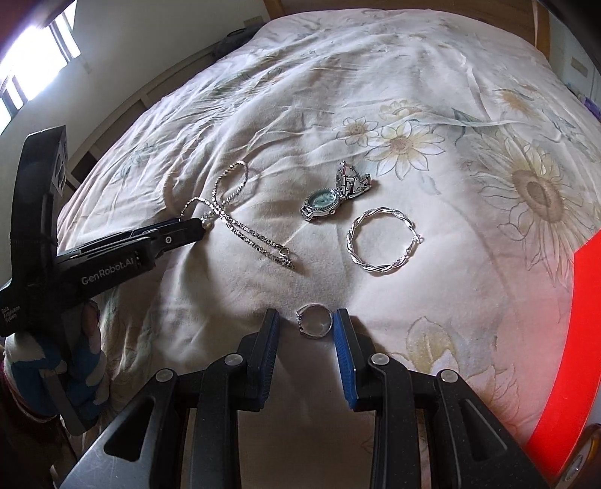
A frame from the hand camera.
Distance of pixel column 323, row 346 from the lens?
Approximately 10.5 cm.
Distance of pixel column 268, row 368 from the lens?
Approximately 8.0 cm.
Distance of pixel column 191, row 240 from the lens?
Approximately 15.1 cm.
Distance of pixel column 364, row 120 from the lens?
Approximately 17.2 cm.
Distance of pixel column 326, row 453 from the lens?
Approximately 7.6 cm.
